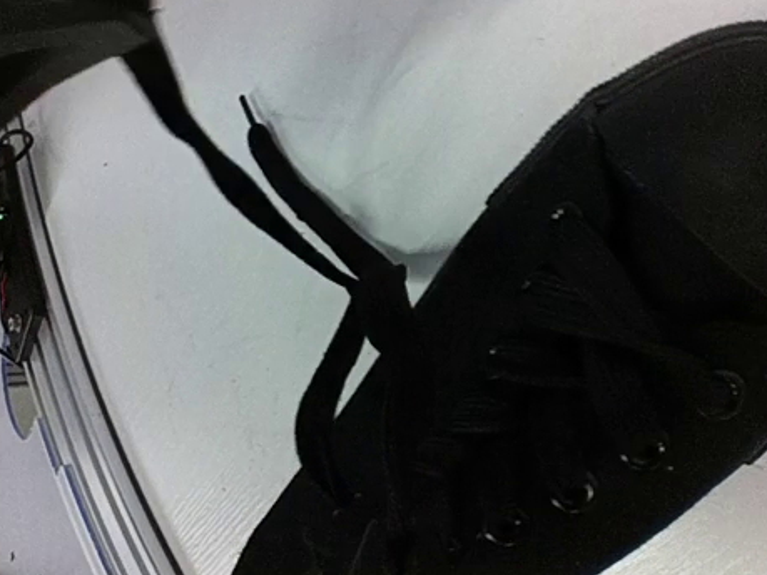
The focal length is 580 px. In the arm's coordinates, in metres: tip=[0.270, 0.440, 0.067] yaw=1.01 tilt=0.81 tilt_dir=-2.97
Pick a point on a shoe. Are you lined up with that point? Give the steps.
Shoe: pixel (677, 271)
Going straight down, the gripper lands at: (471, 504)
Error right in the picture ≈ 0.040 m
Error up in the picture ≈ 0.047 m
Picture right, in the arm's axes = (cos(yaw), sin(yaw)) = (cos(1.01), sin(1.01)) = (0.532, 0.847)
Picture up, in the arm's axes = (-sin(yaw), cos(yaw)) = (-0.847, 0.532)
Move = error right × picture right + error up × picture up = 0.040 × (0.532, 0.847) + 0.047 × (-0.847, 0.532) = (-0.019, 0.059) m
Target = tip + move = (0.270, 0.440) + (-0.019, 0.059) = (0.251, 0.499) m
Distance to move = √((-0.019)² + 0.059²) = 0.062 m
Lined up (within 0.02 m)? 0.062 ≥ 0.02, so no
